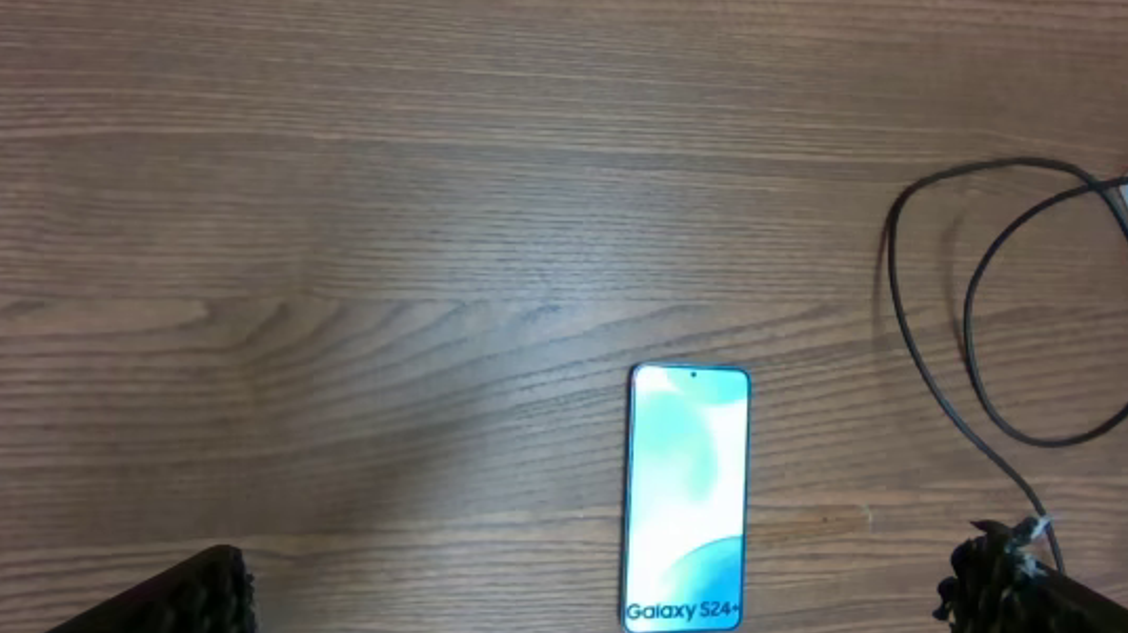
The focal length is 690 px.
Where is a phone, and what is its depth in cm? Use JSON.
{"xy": [682, 564], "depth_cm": 40.3}
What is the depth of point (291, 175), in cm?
36.7
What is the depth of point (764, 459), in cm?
42.7
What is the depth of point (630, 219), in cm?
41.2
